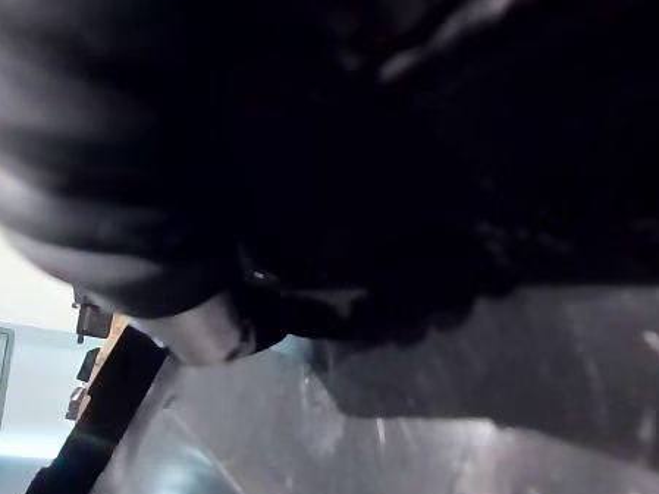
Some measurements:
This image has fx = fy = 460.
**Compute the depth of the spot at (87, 191) in camera coordinates. Answer in a sentence.**
It's about 6.9 cm away.

**Compute the depth of the spot at (477, 403) in camera coordinates. Answer in a sentence.**
It's about 7.6 cm away.

**Compute the depth of the spot at (348, 24) in camera coordinates. Answer in a sentence.**
It's about 6.9 cm away.

